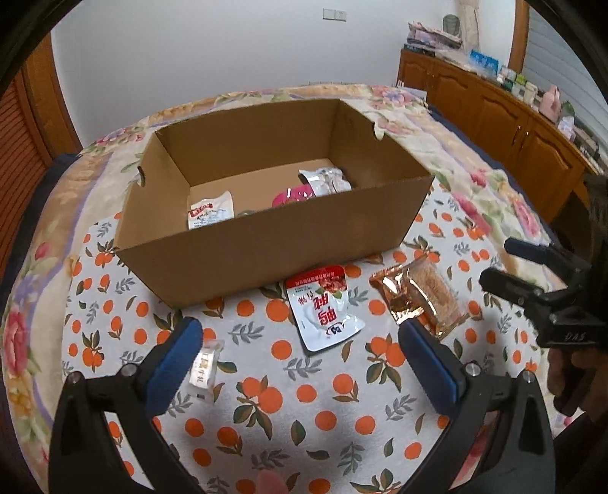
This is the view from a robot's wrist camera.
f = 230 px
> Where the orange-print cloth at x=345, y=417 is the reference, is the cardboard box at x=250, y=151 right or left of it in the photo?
Left.
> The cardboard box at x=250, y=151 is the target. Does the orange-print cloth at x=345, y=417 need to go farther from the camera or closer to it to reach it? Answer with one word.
Farther.
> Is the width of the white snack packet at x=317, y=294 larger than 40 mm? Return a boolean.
True
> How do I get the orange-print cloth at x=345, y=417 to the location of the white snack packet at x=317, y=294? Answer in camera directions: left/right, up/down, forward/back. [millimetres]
Left 25 mm; up 115 mm; forward 72 mm.
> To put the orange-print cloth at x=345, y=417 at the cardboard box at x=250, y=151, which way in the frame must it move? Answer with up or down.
Up.
